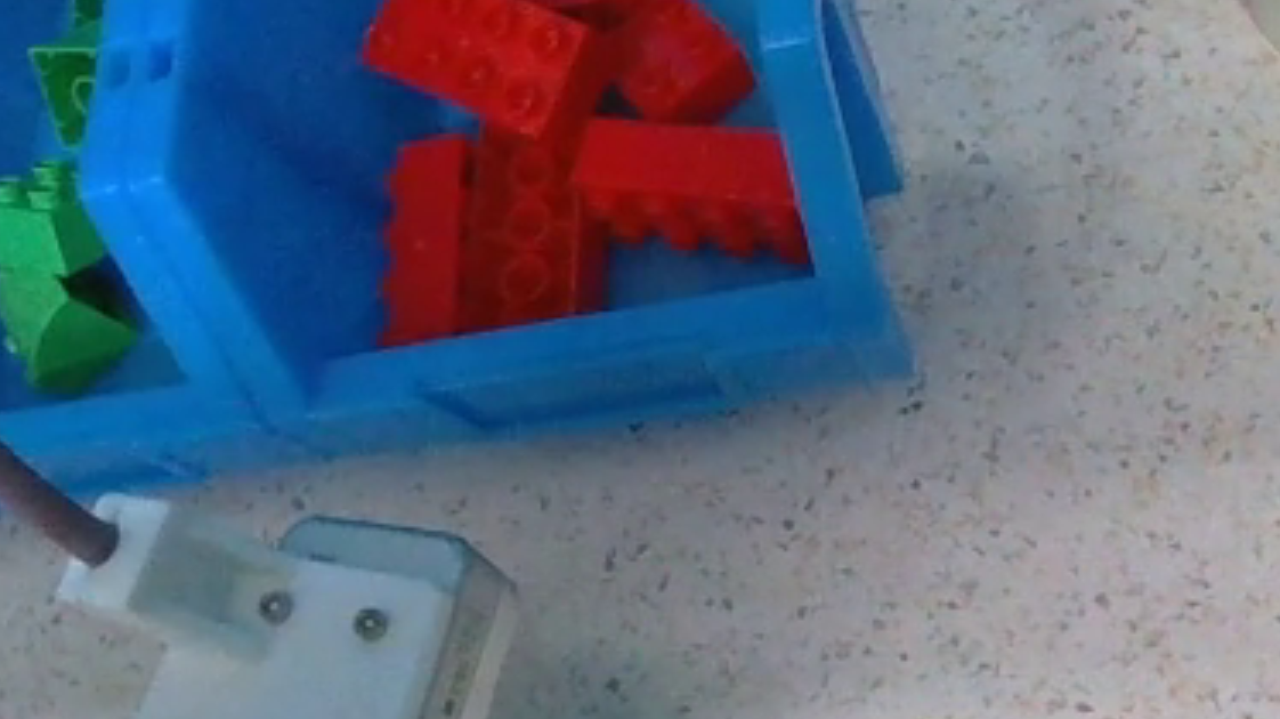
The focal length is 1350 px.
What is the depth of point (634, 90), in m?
0.363
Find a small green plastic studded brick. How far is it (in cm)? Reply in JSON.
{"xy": [35, 227], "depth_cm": 37.8}
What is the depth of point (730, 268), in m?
0.357
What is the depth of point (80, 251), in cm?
38.5
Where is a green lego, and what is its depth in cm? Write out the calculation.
Pixel: (63, 340)
Edges: (24, 363), (78, 292)
Apparent span = √((78 - 24)² + (363 - 292)²) = 89 px
Real span ≈ 2.7 cm
Distance = focal length × real span / apparent span = 1350 × 2.7 / 89 = 41.0 cm
